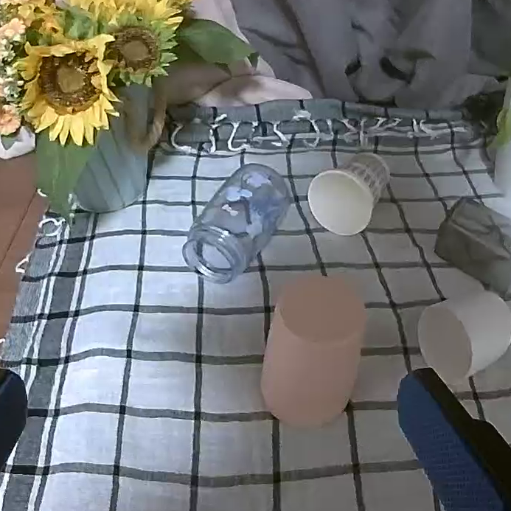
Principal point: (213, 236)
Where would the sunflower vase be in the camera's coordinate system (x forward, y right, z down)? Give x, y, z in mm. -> (356, -93, -108)
